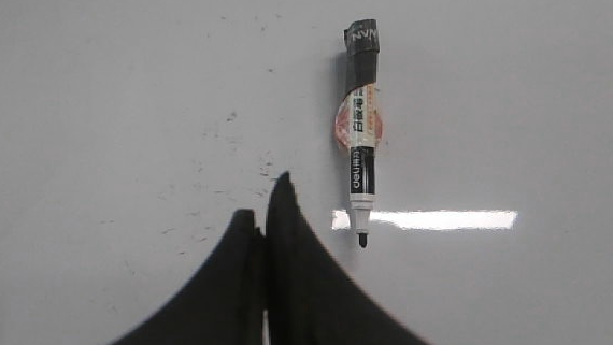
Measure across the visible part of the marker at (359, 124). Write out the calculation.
Actual size ≈ 13.6 cm
Edge pixels: (359, 20), (359, 244)
Size in the image = 244 - 20 = 224 px
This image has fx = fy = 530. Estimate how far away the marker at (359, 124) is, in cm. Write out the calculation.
Depth = focal length * actual size / size in the image = 530 * 13.6 / 224 = 32.2 cm
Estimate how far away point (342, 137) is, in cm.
32.7
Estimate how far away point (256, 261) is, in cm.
10.8
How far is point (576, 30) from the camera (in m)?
0.35
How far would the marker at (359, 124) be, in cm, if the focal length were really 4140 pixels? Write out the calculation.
Depth = focal length * actual size / size in the image = 4140 * 13.6 / 224 = 251.4 cm
